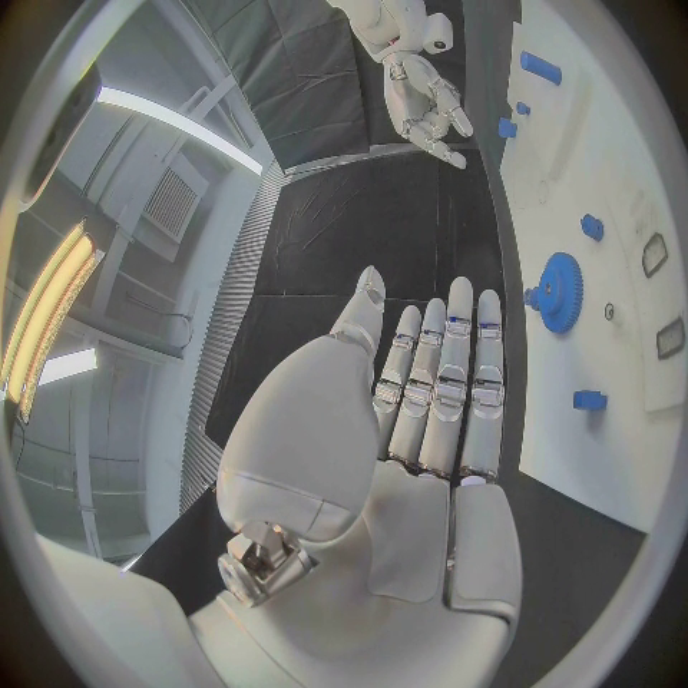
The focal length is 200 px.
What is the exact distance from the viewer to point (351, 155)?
98.2 centimetres

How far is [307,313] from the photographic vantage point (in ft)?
2.78

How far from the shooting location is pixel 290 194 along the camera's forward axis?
1.11 m

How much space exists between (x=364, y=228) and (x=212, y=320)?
115.6 centimetres

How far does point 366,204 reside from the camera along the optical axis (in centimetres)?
85.1

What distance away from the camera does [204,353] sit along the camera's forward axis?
117.7 cm

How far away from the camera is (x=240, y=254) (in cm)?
121.3

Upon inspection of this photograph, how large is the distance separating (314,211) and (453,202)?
0.72 metres

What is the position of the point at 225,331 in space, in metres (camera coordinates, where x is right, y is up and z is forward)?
(-0.781, 0.084, 1.097)

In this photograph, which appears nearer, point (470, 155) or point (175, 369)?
point (470, 155)

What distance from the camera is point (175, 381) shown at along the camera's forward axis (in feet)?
4.26

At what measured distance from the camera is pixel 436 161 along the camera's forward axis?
76.0cm

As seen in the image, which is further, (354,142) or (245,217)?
(245,217)

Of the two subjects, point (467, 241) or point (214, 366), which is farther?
point (214, 366)

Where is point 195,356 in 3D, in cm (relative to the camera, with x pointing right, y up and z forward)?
(-117.2, -5.0, 122.5)

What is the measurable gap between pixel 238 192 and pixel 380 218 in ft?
4.86

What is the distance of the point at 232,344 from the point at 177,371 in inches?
35.33

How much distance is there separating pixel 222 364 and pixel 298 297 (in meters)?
0.63

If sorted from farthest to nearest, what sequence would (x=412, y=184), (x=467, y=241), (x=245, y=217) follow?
1. (x=245, y=217)
2. (x=412, y=184)
3. (x=467, y=241)

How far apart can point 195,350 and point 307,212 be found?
1173 millimetres

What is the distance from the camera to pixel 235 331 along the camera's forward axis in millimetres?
1047

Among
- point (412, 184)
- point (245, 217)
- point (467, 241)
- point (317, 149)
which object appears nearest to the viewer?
point (467, 241)

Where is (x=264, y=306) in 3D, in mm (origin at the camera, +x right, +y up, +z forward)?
(-444, 180, 969)
